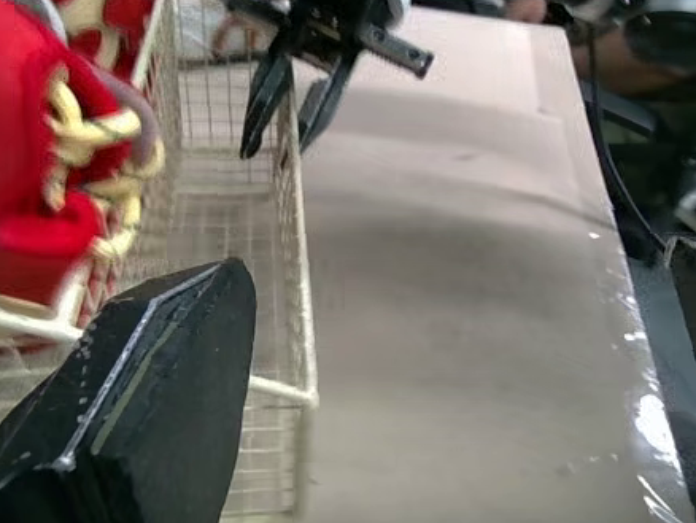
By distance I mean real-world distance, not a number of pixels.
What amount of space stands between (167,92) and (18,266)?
0.230 metres

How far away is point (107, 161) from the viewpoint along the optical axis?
20.1 cm

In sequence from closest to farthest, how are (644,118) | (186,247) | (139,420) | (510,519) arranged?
(139,420), (510,519), (186,247), (644,118)

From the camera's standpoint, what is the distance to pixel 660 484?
0.300 metres

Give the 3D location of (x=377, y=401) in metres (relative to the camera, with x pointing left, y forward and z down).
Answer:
(-0.015, 0.323, 0.070)

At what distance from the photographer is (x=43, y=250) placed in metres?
0.183

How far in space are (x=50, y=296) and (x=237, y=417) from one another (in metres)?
0.124

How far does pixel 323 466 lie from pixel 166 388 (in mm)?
242

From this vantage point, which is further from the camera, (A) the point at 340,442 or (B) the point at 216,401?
(A) the point at 340,442

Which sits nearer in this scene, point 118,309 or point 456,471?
point 118,309

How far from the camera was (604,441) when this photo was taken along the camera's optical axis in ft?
1.033

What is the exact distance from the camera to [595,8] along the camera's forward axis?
0.373 m

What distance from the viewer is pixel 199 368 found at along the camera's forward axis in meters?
0.076

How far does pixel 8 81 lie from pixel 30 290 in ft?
0.193

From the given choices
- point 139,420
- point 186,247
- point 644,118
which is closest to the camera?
point 139,420

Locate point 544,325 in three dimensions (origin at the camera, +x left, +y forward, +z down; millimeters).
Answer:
(-118, 371, 38)

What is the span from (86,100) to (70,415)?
0.496 feet

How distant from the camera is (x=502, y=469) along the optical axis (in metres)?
0.299

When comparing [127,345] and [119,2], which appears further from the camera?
[119,2]

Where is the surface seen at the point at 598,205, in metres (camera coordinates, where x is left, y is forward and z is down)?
(-0.189, 0.460, -0.042)

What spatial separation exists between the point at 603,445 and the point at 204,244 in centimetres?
25.5

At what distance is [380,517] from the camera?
278 mm

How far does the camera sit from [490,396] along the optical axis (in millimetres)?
330
